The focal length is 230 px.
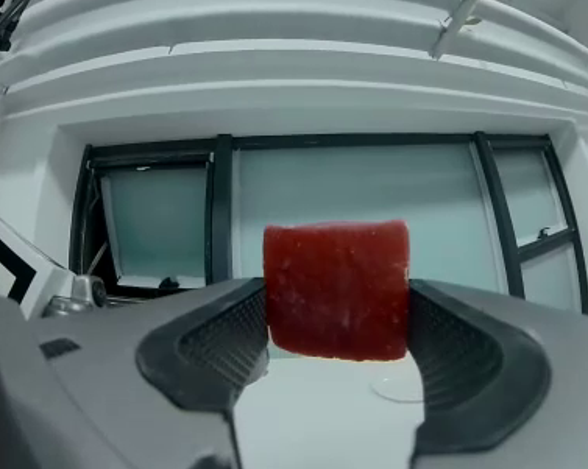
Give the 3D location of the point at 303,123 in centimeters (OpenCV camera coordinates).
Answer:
(3.6, -54.9, 109.3)

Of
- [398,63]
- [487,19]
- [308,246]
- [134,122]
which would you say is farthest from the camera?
[134,122]

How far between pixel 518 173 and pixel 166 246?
8.066 feet

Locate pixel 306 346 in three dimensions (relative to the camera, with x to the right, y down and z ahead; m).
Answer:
(0.004, 0.050, 0.105)

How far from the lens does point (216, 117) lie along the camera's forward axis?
1007 mm

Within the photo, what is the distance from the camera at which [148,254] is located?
138.4cm

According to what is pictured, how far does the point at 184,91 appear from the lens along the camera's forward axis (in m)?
0.947

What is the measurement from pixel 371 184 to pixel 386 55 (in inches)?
27.47

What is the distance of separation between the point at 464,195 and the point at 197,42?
5.487 feet

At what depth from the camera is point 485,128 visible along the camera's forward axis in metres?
1.131

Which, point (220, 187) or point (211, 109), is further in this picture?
point (220, 187)

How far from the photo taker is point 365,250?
0.089 metres

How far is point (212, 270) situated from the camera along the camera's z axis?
3.671 feet

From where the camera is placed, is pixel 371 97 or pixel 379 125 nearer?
pixel 371 97

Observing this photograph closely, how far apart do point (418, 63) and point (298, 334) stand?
1307 mm

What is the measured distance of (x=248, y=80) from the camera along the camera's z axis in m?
0.953

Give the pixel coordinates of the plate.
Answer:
(401,385)

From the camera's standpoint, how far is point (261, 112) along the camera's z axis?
983mm
